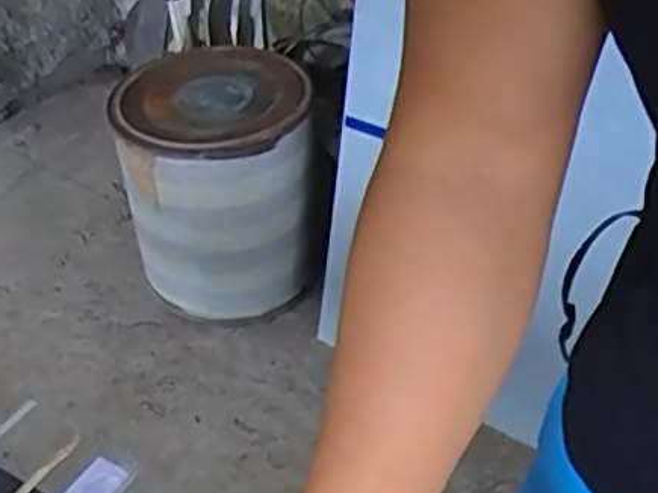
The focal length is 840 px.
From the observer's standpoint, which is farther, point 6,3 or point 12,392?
point 6,3

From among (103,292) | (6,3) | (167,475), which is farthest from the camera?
(6,3)

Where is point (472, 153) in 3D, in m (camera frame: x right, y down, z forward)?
(0.065, -0.043, 0.395)

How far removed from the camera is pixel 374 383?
40.9 centimetres

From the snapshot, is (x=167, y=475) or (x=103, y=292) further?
(x=103, y=292)

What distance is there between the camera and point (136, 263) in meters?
1.91

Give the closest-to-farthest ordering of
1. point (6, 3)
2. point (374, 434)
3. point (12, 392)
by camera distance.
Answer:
1. point (374, 434)
2. point (12, 392)
3. point (6, 3)

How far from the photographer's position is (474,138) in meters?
0.39

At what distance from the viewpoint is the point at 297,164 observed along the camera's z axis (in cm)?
162.4

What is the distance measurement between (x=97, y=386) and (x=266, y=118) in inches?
24.58

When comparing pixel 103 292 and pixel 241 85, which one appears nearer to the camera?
pixel 241 85

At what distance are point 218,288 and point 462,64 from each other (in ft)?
4.50

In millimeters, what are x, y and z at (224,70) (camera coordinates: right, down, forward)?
(-216, -361, 1727)

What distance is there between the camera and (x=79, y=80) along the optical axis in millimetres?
2585

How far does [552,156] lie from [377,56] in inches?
43.91

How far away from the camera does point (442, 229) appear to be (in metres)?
0.41

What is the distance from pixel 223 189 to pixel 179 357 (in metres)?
0.36

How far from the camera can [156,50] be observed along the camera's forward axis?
2.64m

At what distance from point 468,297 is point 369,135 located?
1.16 metres

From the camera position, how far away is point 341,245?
1638mm

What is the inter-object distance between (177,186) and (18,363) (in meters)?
0.53

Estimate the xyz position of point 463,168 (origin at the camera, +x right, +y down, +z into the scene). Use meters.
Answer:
(0.062, -0.036, 0.399)

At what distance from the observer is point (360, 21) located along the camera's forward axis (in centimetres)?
145.1
